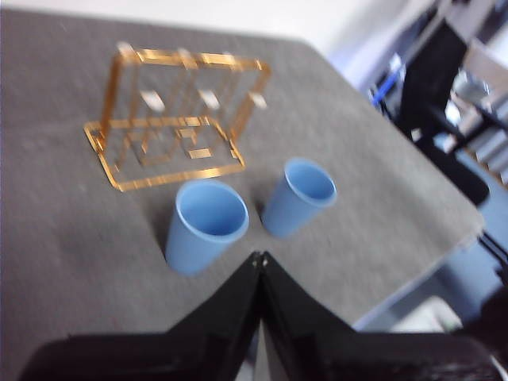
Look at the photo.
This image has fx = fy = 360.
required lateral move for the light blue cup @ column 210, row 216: left
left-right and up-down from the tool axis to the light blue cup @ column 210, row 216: 6.2cm to the left, 11.6cm down
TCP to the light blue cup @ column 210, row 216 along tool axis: 29.8cm
